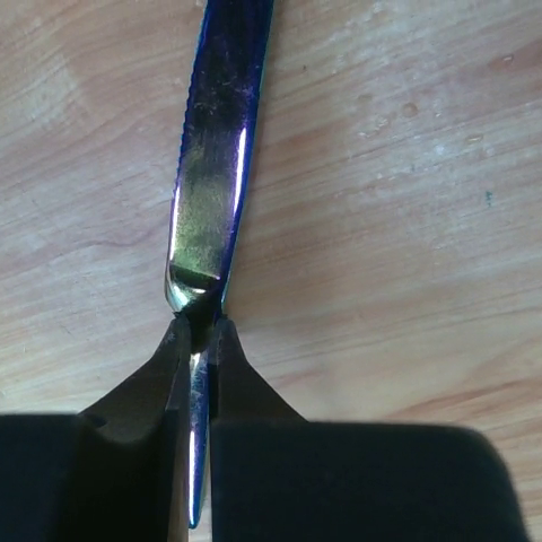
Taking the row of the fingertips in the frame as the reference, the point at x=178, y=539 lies below it.
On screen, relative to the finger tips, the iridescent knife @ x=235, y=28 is higher.
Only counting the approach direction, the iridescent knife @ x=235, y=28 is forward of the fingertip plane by 3 cm.
